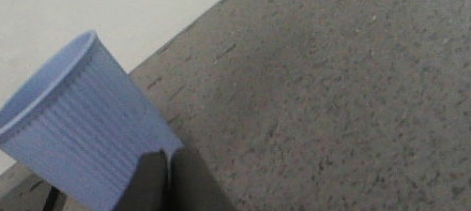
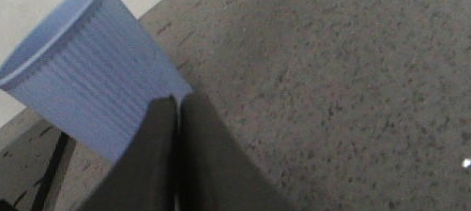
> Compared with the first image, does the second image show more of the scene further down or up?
down
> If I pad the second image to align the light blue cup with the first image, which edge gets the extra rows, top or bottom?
top
